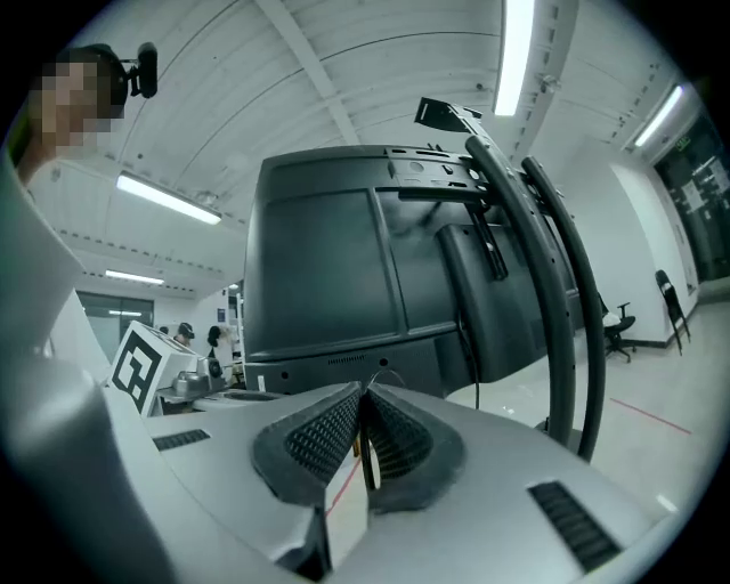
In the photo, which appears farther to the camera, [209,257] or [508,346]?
[209,257]

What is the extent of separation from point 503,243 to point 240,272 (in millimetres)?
4553

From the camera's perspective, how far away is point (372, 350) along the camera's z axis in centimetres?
24.7

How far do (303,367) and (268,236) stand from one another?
0.262 meters

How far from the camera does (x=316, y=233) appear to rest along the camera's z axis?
317 mm

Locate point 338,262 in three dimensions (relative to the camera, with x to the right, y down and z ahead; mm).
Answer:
(-48, -64, 305)

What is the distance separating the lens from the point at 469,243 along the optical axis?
0.298 meters

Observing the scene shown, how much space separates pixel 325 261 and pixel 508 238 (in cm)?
39.3

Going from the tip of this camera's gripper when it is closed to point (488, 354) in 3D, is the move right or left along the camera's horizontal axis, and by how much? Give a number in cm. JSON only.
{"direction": "right", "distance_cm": 22.0}

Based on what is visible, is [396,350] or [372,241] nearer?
[396,350]

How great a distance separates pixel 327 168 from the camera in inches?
14.38

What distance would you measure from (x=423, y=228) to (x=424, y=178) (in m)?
0.101

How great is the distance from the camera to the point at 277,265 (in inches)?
11.77

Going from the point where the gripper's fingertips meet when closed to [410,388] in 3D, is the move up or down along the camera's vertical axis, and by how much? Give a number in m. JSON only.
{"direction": "down", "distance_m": 0.079}

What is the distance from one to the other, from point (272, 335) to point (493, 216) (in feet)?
1.709

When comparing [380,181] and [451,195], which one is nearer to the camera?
[451,195]

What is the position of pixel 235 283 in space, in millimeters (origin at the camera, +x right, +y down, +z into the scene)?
(-3472, -405, 3997)

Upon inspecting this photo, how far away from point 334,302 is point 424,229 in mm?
236

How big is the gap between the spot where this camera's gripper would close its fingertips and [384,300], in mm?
197

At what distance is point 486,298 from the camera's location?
275 mm

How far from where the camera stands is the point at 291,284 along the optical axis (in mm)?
292

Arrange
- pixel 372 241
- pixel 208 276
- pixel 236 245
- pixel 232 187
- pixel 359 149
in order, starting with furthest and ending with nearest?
1. pixel 208 276
2. pixel 236 245
3. pixel 232 187
4. pixel 359 149
5. pixel 372 241

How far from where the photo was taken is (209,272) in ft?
10.075

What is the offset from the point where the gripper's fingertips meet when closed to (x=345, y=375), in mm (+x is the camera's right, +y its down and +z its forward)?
(-21, 57, 127)

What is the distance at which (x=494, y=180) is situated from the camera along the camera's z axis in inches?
9.91

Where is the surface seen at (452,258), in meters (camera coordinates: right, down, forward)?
(0.168, -0.077, 0.308)

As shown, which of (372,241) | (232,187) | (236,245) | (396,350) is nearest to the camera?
(396,350)
